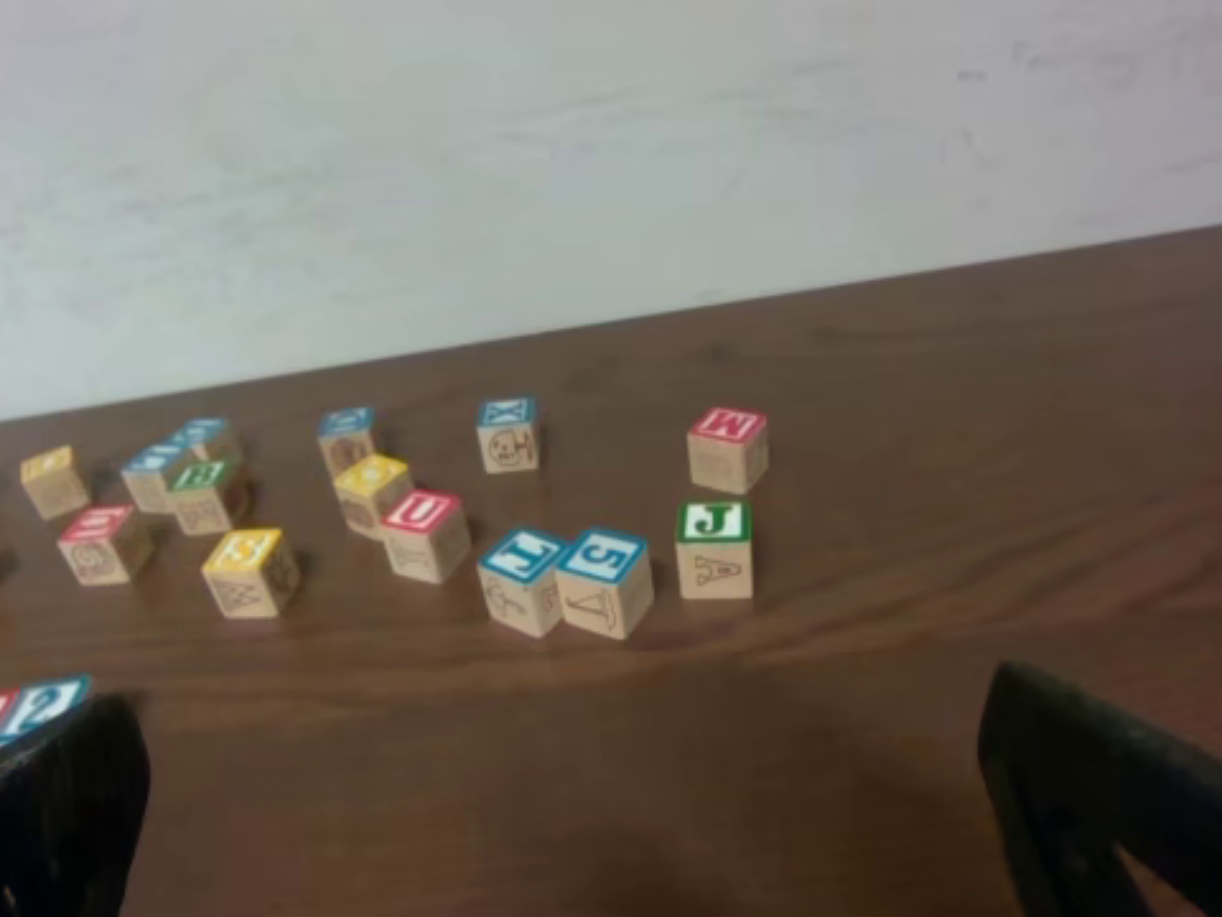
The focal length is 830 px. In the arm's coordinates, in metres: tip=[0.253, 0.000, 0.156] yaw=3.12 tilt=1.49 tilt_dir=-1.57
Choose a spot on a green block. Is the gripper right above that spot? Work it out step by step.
Green block: pixel (711, 520)
Spot straight below the gripper: below the image
Offset right in the image ≈ 0.047 m
Offset up in the image ≈ 0.223 m
Image right, in the arm's axes = (cos(yaw), sin(yaw)) = (cos(3.12), sin(3.12)) = (-1.000, 0.022)
Image up, in the arm's axes = (-sin(yaw), cos(yaw)) = (-0.022, -1.000)
Move = offset right · image right + offset up · image up = 0.047 · (-1.000, 0.022) + 0.223 · (-0.022, -1.000) = (-0.052, -0.222) m
New position = tip + move = (0.253, 0.000) + (-0.052, -0.222) = (0.201, -0.222) m
Distance to move = √((-0.052)² + (-0.222)²) = 0.228 m
Lined up (within 0.02 m)? 0.228 ≥ 0.02, so no
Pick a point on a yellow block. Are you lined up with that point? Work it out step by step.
Yellow block: pixel (248, 546)
Spot straight below the gripper: below the image
Offset right in the image ≈ -0.165 m
Offset up in the image ≈ 0.250 m
Image right, in the arm's axes = (cos(yaw), sin(yaw)) = (cos(3.12), sin(3.12)) = (-1.000, 0.022)
Image up, in the arm's axes = (-sin(yaw), cos(yaw)) = (-0.022, -1.000)
Move = offset right · image right + offset up · image up = -0.165 · (-1.000, 0.022) + 0.250 · (-0.022, -1.000) = (0.160, -0.254) m
New position = tip + move = (0.253, 0.000) + (0.160, -0.254) = (0.413, -0.254) m
Distance to move = √(0.160² + (-0.254)²) = 0.300 m
Lined up (within 0.02 m)? 0.300 ≥ 0.02, so no
